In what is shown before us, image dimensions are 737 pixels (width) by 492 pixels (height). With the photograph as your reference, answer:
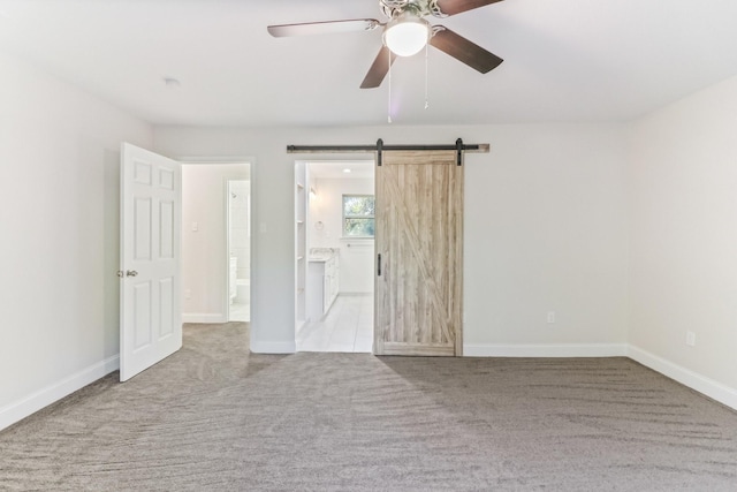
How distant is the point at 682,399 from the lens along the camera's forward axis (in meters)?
2.71

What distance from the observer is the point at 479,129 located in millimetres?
3688

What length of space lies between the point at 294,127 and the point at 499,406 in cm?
328

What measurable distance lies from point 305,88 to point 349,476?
2.69 metres

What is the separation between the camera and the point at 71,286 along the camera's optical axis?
2811mm

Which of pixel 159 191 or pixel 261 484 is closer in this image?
pixel 261 484

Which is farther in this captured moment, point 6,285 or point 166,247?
point 166,247

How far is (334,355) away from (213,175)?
316 centimetres

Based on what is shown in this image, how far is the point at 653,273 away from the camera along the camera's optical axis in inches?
131

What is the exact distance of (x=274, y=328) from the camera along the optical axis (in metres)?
3.81

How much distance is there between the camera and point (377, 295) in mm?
3771

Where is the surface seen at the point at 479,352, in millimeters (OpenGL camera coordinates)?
(1193, -1138, -3709)

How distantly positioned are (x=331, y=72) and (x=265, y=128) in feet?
5.03

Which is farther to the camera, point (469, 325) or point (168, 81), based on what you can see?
point (469, 325)

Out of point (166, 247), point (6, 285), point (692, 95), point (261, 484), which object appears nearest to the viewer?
point (261, 484)

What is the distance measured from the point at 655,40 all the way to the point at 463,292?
249 cm

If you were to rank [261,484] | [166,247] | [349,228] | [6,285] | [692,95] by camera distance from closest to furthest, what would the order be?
[261,484] < [6,285] < [692,95] < [166,247] < [349,228]

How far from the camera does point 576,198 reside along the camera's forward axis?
367cm

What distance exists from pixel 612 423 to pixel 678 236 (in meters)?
1.82

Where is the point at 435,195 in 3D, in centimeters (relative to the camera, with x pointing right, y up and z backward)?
(72, 54, -371)

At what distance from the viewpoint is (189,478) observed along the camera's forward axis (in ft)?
5.96

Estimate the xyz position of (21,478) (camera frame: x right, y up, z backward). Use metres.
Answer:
(-1.81, -1.22, -1.81)

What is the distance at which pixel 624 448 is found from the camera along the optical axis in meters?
2.07
